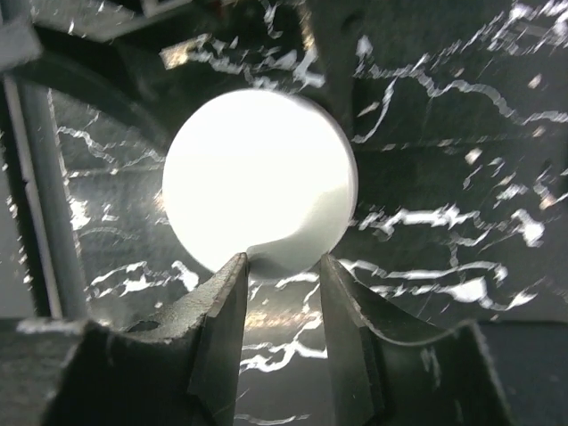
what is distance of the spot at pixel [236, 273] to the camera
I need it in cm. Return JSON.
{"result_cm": 12.0}
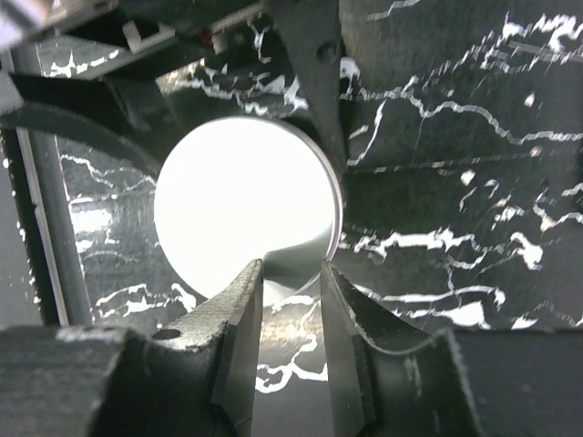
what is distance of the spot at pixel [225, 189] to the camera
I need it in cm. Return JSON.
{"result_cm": 15.0}
